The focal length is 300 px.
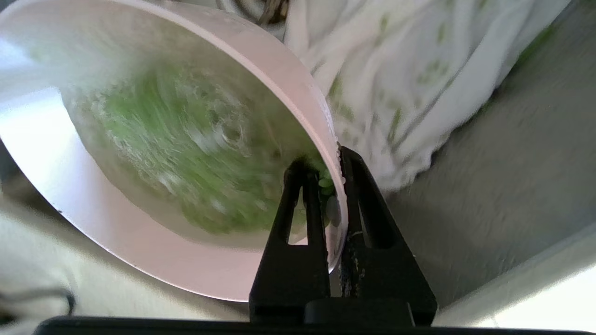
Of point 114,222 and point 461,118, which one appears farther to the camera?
point 461,118

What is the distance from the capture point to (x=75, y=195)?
16.6cm

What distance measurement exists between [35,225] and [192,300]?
7.07 inches

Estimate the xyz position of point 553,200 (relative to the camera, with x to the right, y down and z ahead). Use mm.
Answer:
(172, 22, 200)

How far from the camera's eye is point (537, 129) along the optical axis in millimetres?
241

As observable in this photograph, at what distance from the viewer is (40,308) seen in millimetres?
385

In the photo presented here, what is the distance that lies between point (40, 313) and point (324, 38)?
49.9 cm

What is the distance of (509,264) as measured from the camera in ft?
0.69

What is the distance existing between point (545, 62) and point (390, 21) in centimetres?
14.3

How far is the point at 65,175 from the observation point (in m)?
0.16

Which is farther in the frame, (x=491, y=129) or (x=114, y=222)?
(x=491, y=129)

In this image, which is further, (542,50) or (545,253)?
(542,50)

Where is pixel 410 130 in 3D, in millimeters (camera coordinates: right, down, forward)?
(122, -42, 328)

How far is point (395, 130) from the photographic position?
332 mm

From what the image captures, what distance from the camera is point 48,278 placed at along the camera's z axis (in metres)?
0.35

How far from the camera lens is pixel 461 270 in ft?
0.81

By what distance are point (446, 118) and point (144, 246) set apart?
11.88 inches

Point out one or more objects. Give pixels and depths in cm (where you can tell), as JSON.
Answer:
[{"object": "small shallow pale-pink bowl", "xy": [83, 186], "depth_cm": 16.9}, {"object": "chopped green herb", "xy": [177, 153]}]
